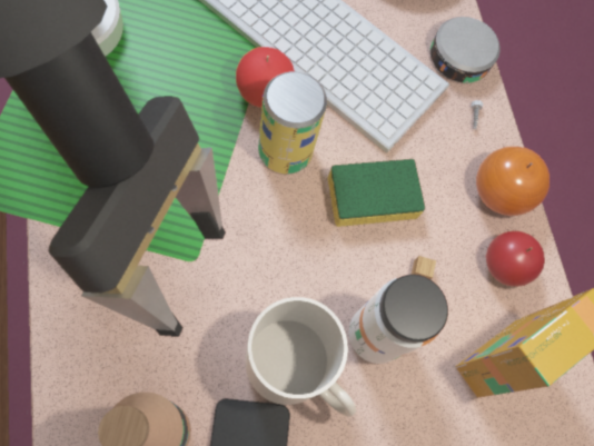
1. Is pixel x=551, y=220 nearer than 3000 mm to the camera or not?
yep
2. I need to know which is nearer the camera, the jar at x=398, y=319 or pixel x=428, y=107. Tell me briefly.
The closer one is the jar at x=398, y=319.
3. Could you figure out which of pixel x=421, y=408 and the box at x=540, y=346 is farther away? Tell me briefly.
The farther one is pixel x=421, y=408.
